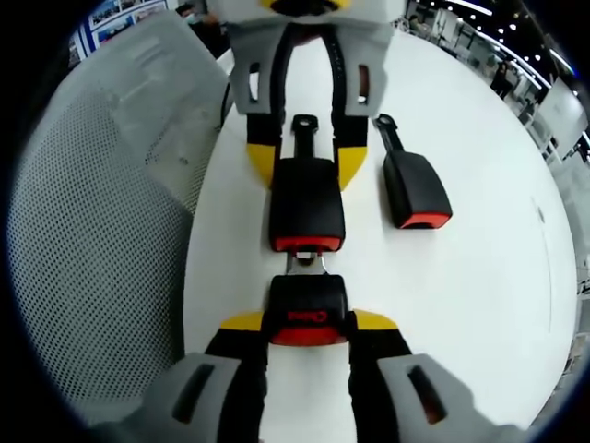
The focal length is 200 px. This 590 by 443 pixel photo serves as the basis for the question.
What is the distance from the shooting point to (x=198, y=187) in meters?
0.188

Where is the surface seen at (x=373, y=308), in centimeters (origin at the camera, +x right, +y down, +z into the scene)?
(5.5, 6.2, 13.1)

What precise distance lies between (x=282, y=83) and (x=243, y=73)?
0.028 m

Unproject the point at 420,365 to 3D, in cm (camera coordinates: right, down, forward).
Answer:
(4.5, 5.2, 4.9)

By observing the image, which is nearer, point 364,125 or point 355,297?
point 364,125

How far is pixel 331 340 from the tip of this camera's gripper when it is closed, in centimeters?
2.8

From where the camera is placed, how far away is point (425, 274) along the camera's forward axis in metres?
0.139

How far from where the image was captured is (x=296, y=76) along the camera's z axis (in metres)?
0.253

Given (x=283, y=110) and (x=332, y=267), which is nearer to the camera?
(x=283, y=110)

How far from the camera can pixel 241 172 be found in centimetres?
17.4

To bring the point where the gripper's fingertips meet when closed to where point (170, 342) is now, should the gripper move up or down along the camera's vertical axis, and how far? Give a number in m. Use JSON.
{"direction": "down", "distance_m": 0.043}

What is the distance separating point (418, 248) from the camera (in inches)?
5.81

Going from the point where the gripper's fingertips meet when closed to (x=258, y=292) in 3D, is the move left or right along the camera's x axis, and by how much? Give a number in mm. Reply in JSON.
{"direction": "left", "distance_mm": 35}

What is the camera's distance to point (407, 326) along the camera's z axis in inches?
4.88

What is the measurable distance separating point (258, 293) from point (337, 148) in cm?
11.8

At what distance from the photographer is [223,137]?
0.194 meters

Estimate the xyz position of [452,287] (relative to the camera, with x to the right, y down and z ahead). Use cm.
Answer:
(13.9, 5.6, 13.3)

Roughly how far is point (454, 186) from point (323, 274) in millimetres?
188

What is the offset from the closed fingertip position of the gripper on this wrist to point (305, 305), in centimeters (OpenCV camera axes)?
(-0.1, -1.5, -1.7)

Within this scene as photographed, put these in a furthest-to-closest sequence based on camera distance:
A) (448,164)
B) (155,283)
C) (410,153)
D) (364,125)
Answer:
(448,164)
(410,153)
(155,283)
(364,125)

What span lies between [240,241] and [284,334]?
3.14 inches

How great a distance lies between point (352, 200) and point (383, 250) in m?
0.050

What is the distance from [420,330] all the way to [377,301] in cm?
5.1

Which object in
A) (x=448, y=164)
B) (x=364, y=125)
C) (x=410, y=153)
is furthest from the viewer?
(x=448, y=164)

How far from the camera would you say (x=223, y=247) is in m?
0.147

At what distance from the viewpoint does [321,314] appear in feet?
0.346

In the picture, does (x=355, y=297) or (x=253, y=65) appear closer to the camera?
(x=253, y=65)
